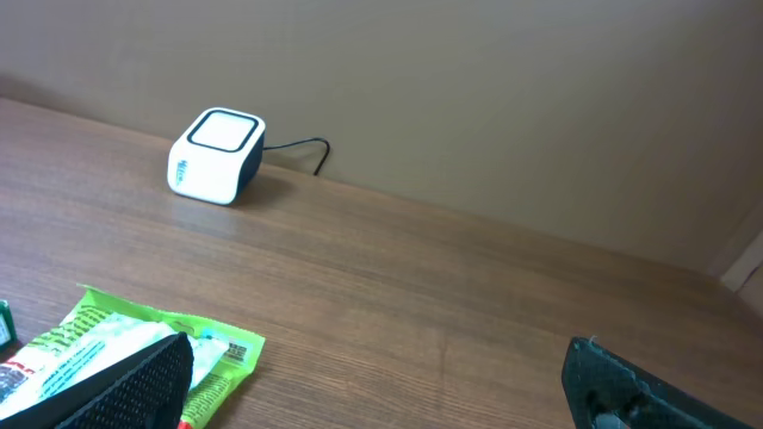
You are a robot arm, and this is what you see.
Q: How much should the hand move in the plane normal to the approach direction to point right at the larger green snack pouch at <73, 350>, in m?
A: Move 0.186 m to the left and 0.102 m down.
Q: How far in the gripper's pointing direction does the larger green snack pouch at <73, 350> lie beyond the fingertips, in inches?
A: Approximately 4.1 in.
